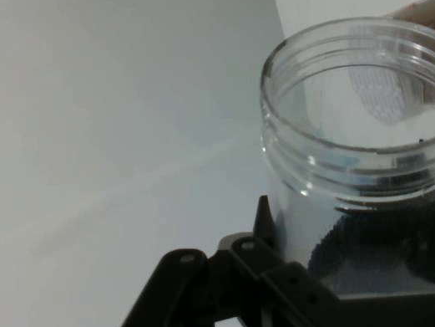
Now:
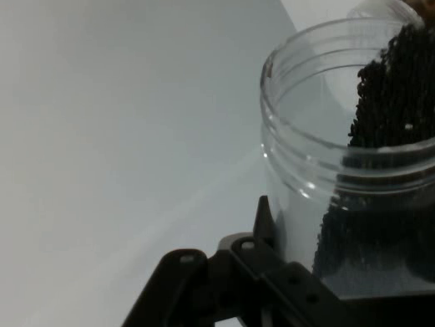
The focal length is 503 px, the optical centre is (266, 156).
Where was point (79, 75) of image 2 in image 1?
[58, 25]
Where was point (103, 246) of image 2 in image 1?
[35, 204]
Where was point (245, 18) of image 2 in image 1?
[239, 16]
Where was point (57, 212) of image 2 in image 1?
out of view
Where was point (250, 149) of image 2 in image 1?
[209, 144]
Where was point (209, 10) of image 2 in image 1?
out of view
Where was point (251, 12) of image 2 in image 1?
[246, 11]
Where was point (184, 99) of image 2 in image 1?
[158, 78]
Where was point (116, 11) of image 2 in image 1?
out of view
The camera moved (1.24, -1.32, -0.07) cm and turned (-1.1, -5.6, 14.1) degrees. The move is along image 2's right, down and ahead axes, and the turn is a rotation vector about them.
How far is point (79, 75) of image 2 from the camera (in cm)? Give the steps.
In image 1: (58, 25)
Lens distortion: small
Without the rotation = (58, 25) rotated by (1.1, 5.6, -14.1) degrees = (87, 67)
Parallax in x = 87 − 79 = 8 px, too small to triangulate
Depth by eye ≈ 75.1 cm
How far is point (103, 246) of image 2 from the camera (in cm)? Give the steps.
In image 1: (35, 204)
Lens distortion: small
Without the rotation = (35, 204) rotated by (1.1, 5.6, -14.1) degrees = (109, 240)
Parallax in x = 109 − 103 = 6 px, too small to triangulate
Depth by eye ≈ 91.2 cm
